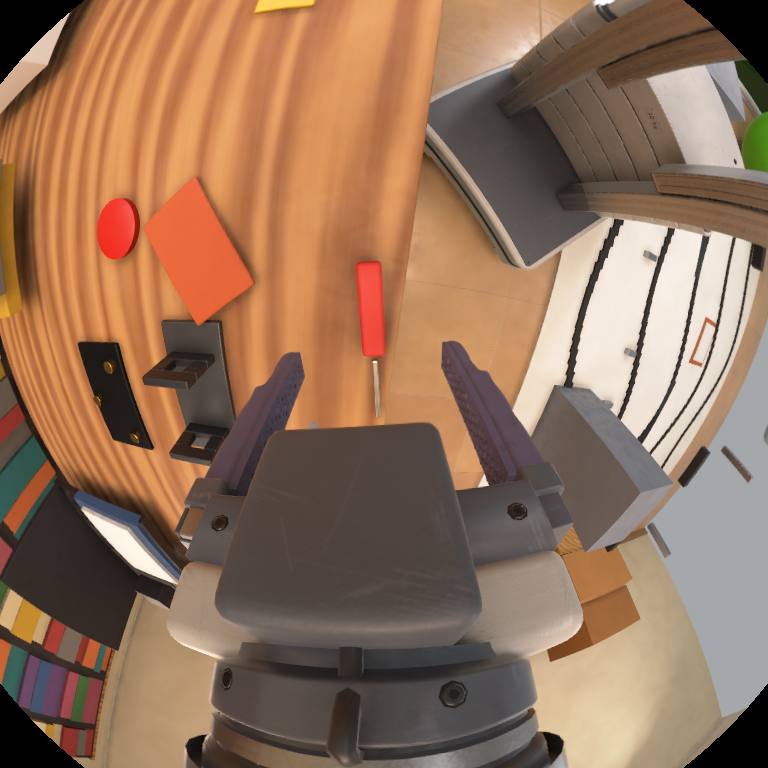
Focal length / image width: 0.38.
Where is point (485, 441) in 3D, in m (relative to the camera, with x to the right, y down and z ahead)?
(0.035, 0.020, 0.097)

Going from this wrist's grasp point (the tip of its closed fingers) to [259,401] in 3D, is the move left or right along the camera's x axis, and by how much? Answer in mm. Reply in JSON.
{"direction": "left", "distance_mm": 46}

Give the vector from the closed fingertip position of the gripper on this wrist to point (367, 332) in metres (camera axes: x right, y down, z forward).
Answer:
(-0.008, -0.033, 0.096)

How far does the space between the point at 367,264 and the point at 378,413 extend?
0.513ft

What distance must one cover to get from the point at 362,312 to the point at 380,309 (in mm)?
16

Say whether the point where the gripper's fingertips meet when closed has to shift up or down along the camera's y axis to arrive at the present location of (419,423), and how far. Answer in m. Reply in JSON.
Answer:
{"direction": "down", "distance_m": 0.021}

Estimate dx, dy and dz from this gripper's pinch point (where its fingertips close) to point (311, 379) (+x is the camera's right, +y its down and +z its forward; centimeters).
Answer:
(-6.9, 1.0, 13.5)

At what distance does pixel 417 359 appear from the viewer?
1.096 metres

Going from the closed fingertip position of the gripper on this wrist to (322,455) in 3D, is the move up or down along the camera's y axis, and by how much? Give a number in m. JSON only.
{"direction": "down", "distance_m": 0.026}

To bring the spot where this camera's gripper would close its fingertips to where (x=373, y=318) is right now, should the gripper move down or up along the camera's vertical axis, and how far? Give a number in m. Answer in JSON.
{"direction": "up", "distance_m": 0.044}

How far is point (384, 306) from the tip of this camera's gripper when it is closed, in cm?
11.4

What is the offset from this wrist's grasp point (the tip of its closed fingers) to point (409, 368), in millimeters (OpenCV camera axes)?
(104, -45, 947)

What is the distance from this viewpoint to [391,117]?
0.577 ft

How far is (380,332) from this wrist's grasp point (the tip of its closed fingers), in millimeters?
102

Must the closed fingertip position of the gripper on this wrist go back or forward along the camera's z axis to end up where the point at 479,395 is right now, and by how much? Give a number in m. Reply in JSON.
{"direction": "back", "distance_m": 0.055}

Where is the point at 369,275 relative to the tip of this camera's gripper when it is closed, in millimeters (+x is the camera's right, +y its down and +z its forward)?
(-5, -78, 70)

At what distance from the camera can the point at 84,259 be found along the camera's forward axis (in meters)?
0.203

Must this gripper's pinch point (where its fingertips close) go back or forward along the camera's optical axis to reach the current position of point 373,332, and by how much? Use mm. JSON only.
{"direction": "forward", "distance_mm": 97}

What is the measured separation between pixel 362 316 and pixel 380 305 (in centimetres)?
1.9

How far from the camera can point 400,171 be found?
0.203 m
